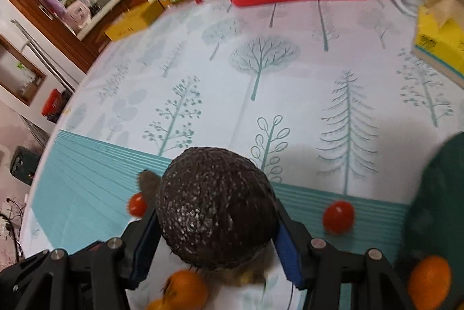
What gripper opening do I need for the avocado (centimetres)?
5.8 cm
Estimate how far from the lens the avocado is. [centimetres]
8.5 cm
